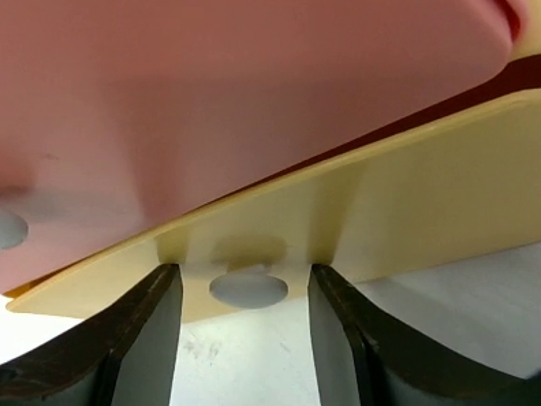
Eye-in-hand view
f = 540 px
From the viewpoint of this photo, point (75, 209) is 10.6 cm away.
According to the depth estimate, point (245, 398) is 19.2 cm from the camera.
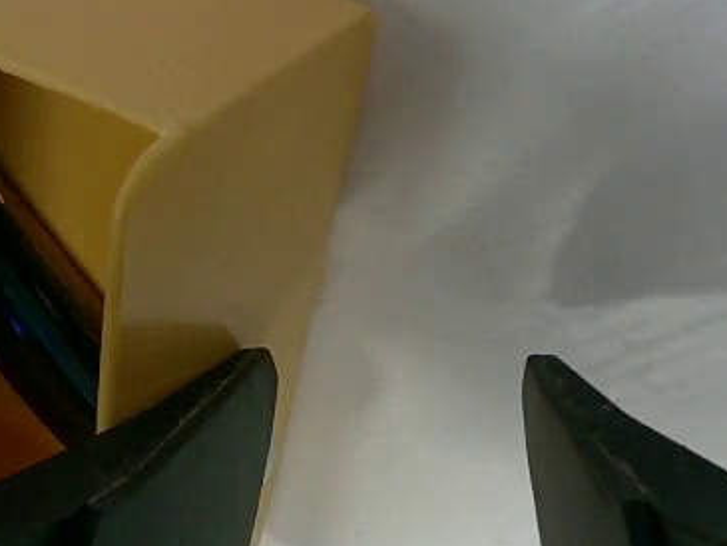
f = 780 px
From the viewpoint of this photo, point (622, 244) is 14.2 cm away.
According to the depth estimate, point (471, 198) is 15.1 cm from the camera.
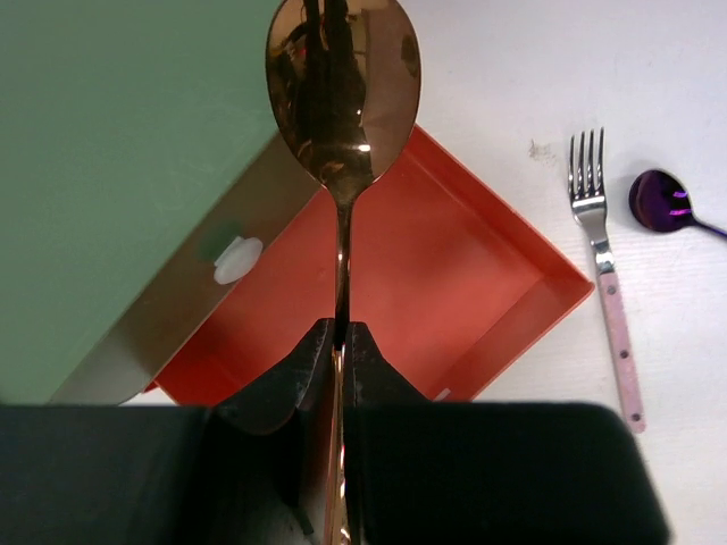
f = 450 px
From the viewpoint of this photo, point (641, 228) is 31.2 cm away.
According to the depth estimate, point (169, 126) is 12.7 cm from the camera.
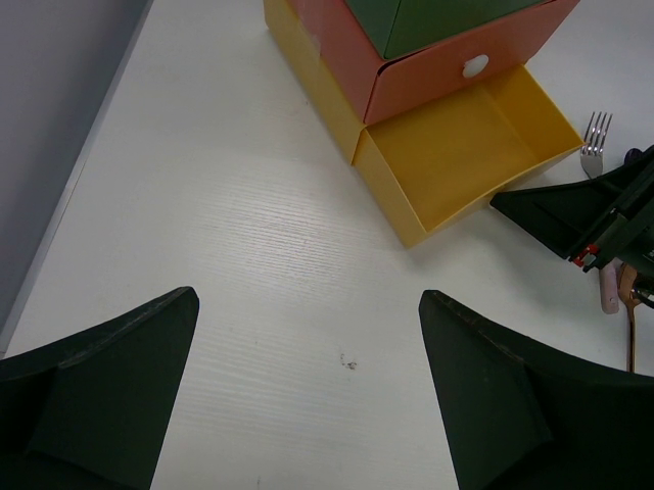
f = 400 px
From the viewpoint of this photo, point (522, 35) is 30.6 cm away.
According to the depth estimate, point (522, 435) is 7.4 cm from the camera.
